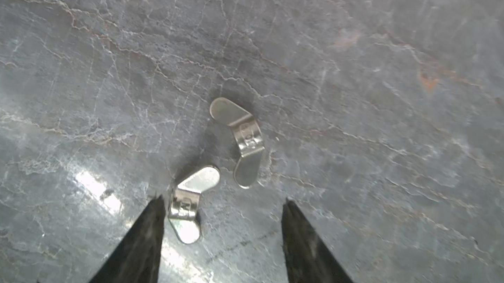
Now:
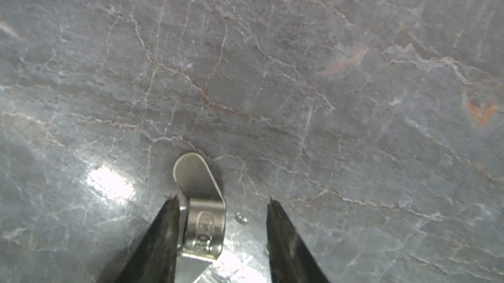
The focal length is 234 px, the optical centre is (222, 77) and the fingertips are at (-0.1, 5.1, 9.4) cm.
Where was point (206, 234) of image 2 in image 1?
[250, 134]
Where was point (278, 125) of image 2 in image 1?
[304, 77]
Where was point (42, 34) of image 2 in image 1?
[163, 2]
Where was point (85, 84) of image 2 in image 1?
[185, 36]
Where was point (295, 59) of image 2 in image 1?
[316, 35]
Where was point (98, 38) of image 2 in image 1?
[197, 8]
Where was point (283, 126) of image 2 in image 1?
[307, 78]
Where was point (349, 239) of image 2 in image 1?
[346, 162]
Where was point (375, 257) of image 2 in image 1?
[363, 177]
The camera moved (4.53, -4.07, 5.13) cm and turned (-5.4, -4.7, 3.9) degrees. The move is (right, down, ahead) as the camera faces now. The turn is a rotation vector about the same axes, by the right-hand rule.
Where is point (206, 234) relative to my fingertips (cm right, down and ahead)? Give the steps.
In image 1: (250, 134)
Lens distortion: small
Corrected for the turn = (250, 134) rotated by (5.4, 4.7, -3.9) degrees = (272, 109)
Disparity in y = 109 - 234 = -125 px
Pixels from centre = 109 - 77 = 32 px
Depth = (focal length * move down - pixels from centre * move ahead) / disparity = (234 * (-4.07) - 32 * 5.13) / (-125) = (-952.38 - 164.16) / (-125) = -1116.54 / (-125) = 8.9 cm
Right of the camera ≈ -0.6 cm
Down from the camera ≈ 5.6 cm
Offset = (right, down, depth) - fingertips = (-0.6, 5.6, 8.9) - (-0.1, 5.1, 9.4) = (-0.5, 0.5, -0.5) cm
Between the fingers? yes
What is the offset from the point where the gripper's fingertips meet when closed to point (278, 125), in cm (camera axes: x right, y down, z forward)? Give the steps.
In image 1: (304, 77)
Lens distortion: small
Corrected for the turn = (304, 77) rotated by (5.4, 4.7, -3.9) degrees = (326, 48)
Disparity in y = 48 - 125 = -77 px
Pixels from centre = 48 - 77 = -29 px
Depth = (focal length * move down - pixels from centre * move ahead) / disparity = (234 * (-4.07) - (-29) * 5.13) / (-77) = (-952.38 - (-148.77)) / (-77) = -803.61 / (-77) = 10.4 cm
Right of the camera ≈ 2.4 cm
Down from the camera ≈ 2.0 cm
Offset = (right, down, depth) - fingertips = (2.4, 2.0, 10.4) - (-0.1, 5.1, 9.4) = (2.5, -3.1, 1.0) cm
Between the fingers? no
